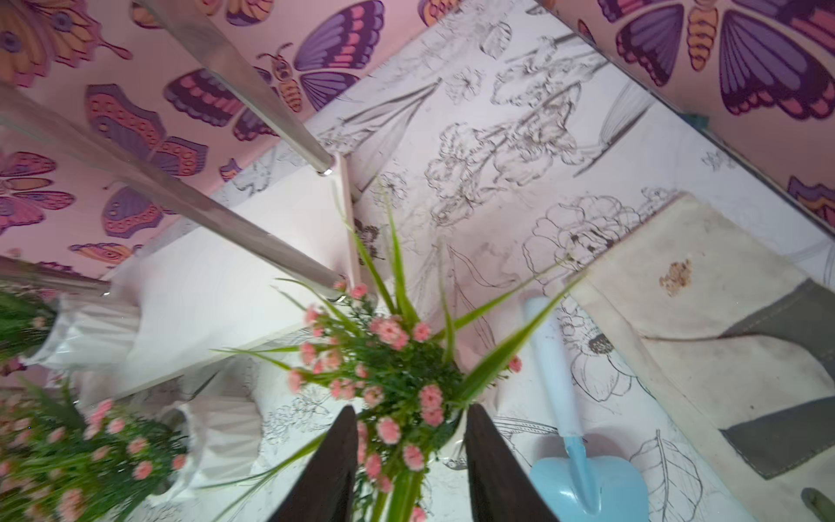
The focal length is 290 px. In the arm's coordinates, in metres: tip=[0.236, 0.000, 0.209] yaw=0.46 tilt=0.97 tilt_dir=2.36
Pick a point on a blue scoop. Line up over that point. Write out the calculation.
Blue scoop: pixel (587, 488)
Spot straight below the gripper: (506, 411)
Offset right in the image ≈ 0.052 m
Offset up in the image ≈ -0.044 m
Image right, in the arm's axes = (cos(yaw), sin(yaw)) = (cos(0.46), sin(0.46)) = (0.896, 0.444)
Image up, in the arm's axes = (-sin(yaw), cos(yaw)) = (-0.444, 0.896)
Move = offset right · image right + offset up · image up = 0.052 · (0.896, 0.444) + (-0.044) · (-0.444, 0.896) = (0.066, -0.016) m
New position = tip + move = (0.236, 0.000) + (0.066, -0.016) = (0.302, -0.016) m
Distance to move = √(0.066² + (-0.016)²) = 0.068 m
Lined up before the move (within 0.02 m)? 0.068 ≥ 0.02, so no
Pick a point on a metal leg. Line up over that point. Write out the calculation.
Metal leg: pixel (71, 136)
Spot straight below the gripper: (506, 411)
Offset right in the image ≈ -0.131 m
Offset up in the image ≈ 0.103 m
Image right, in the arm's axes = (cos(yaw), sin(yaw)) = (cos(0.46), sin(0.46)) = (0.896, 0.444)
Image up, in the arm's axes = (-sin(yaw), cos(yaw)) = (-0.444, 0.896)
Move = offset right · image right + offset up · image up = -0.131 · (0.896, 0.444) + 0.103 · (-0.444, 0.896) = (-0.163, 0.034) m
New position = tip + move = (0.236, 0.000) + (-0.163, 0.034) = (0.073, 0.034) m
Distance to move = √((-0.163)² + 0.034²) = 0.167 m
Lined up before the move (within 0.02 m)? 0.167 ≥ 0.02, so no
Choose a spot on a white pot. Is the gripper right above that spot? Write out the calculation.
White pot: pixel (222, 421)
Spot straight below the gripper: (506, 411)
Offset right in the image ≈ -0.300 m
Offset up in the image ≈ -0.015 m
Image right, in the arm's axes = (cos(yaw), sin(yaw)) = (cos(0.46), sin(0.46)) = (0.896, 0.444)
Image up, in the arm's axes = (-sin(yaw), cos(yaw)) = (-0.444, 0.896)
Move = offset right · image right + offset up · image up = -0.300 · (0.896, 0.444) + (-0.015) · (-0.444, 0.896) = (-0.262, -0.147) m
New position = tip + move = (0.236, 0.000) + (-0.262, -0.147) = (-0.026, -0.147) m
Distance to move = √((-0.262)² + (-0.147)²) = 0.300 m
Lined up (within 0.02 m)? 0.300 ≥ 0.02, so no
